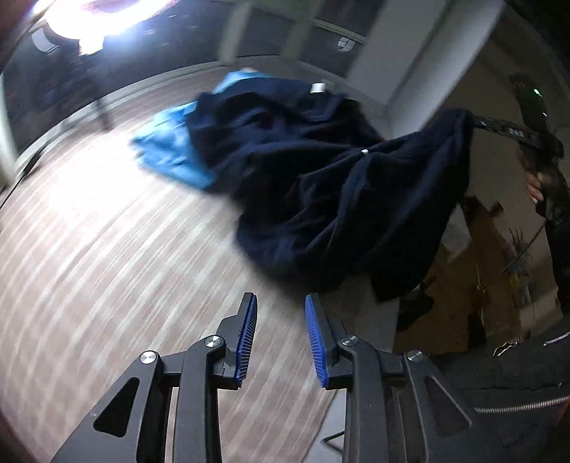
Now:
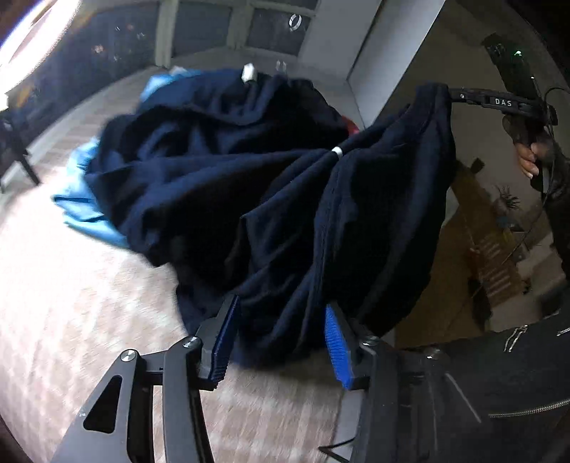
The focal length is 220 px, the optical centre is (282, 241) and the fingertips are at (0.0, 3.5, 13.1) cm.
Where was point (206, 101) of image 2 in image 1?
[286, 99]
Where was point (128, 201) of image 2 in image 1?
[227, 149]
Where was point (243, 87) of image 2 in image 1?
[314, 97]
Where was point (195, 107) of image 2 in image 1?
[279, 101]
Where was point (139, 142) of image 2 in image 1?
[233, 113]
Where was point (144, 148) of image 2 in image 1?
[239, 119]
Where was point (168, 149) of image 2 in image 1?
[257, 124]
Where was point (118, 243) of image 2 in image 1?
[195, 183]
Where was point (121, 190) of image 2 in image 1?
[222, 140]
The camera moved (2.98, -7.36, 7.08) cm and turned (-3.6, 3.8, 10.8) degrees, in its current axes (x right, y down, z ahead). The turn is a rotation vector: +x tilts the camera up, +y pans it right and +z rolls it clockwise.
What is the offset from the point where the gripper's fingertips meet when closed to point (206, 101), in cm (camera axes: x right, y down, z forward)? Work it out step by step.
In image 1: (286, 99)
Lens distortion: too large to triangulate
Estimated depth ≈ 19.4 cm
Right of the camera ≈ -8.2 cm
Down from the camera ≈ -15.3 cm
From the fingertips = (right, down, depth) - fingertips = (-8.2, -15.3, 19.4) - (0.0, 3.5, 13.1) = (-8.2, -18.8, 6.3) cm
If I closed now, would that point be between the fingertips? no
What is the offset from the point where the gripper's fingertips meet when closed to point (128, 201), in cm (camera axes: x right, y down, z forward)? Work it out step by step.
In image 1: (227, 149)
Lens distortion: too large to triangulate
Estimated depth ≈ 15.3 cm
Right of the camera ≈ -13.3 cm
Down from the camera ≈ -3.5 cm
From the fingertips = (right, down, depth) - fingertips = (-13.3, -3.5, 15.3) - (0.0, 3.5, 13.1) = (-13.3, -7.0, 2.2) cm
If I closed now, would that point be between the fingertips? no
